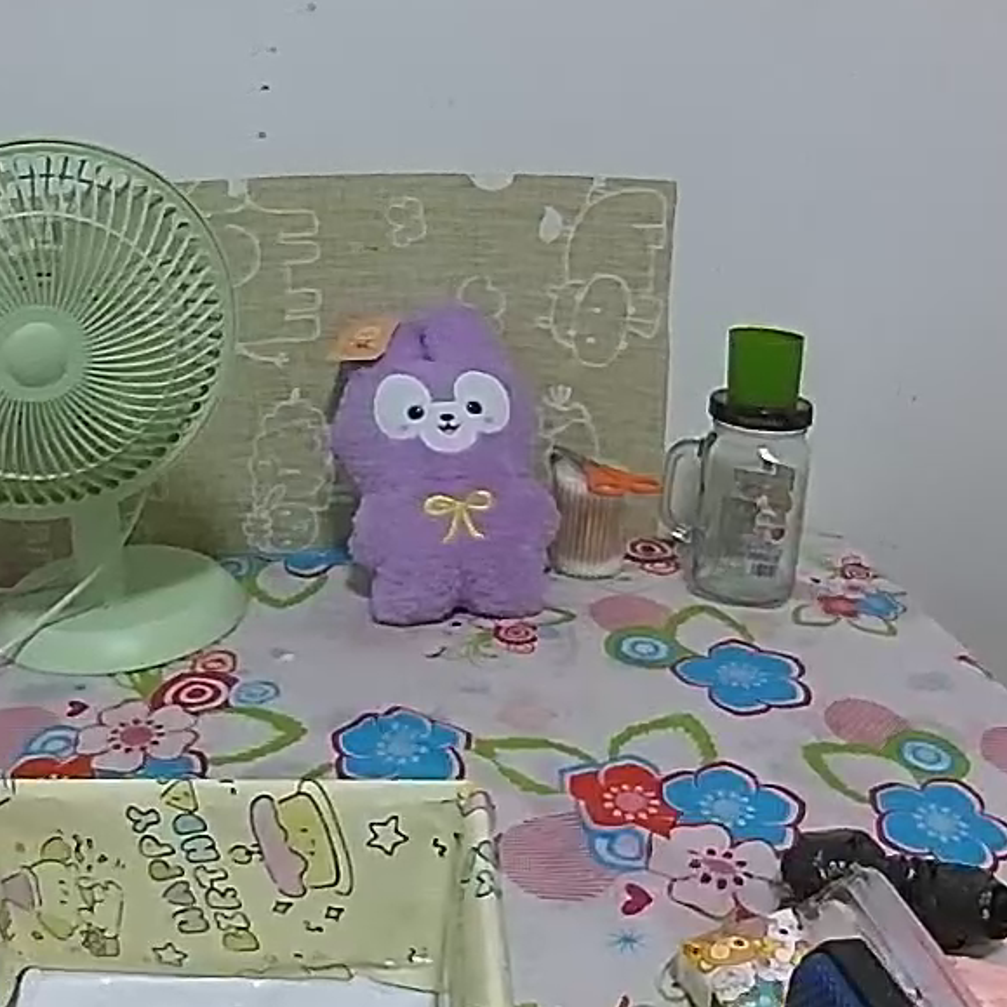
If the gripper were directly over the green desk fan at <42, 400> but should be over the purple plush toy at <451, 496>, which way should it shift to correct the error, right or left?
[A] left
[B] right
B
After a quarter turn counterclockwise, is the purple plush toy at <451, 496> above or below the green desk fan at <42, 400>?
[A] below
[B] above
B
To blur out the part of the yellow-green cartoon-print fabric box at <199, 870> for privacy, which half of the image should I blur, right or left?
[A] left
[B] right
A
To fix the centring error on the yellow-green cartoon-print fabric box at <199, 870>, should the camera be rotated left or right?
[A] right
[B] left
B
